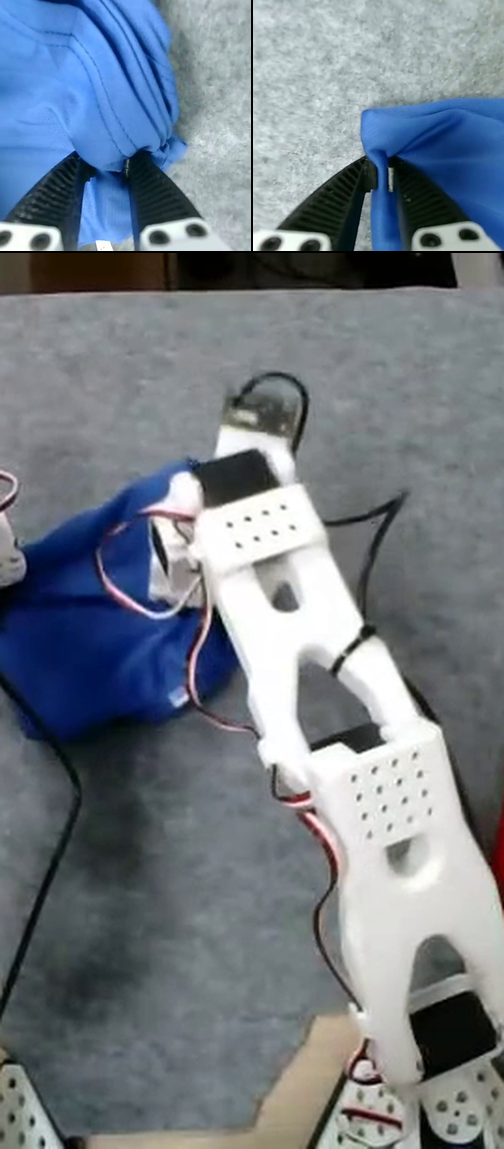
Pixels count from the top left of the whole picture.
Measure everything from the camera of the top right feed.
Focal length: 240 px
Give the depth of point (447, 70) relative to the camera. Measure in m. 0.107
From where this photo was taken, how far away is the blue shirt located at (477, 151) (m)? 0.118
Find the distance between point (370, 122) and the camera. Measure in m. 0.114
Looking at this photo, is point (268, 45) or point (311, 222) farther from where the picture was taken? point (268, 45)
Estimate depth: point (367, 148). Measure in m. 0.117
